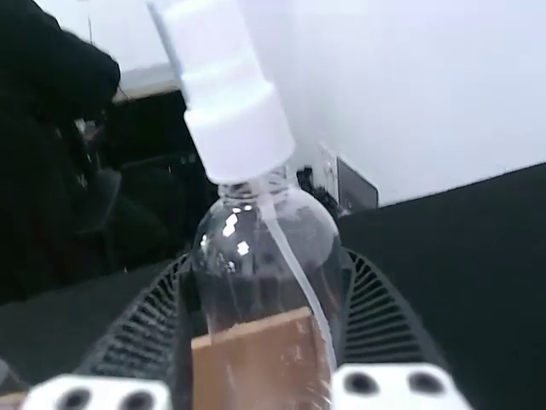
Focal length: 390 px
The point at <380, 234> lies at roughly 27 centimeters from the camera.
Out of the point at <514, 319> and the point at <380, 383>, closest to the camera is the point at <380, 383>.
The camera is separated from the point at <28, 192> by 60 centimeters.
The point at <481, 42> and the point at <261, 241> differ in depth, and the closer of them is the point at <261, 241>.
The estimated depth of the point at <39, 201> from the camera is 61 centimeters.
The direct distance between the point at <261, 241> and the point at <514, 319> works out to 17 centimeters.
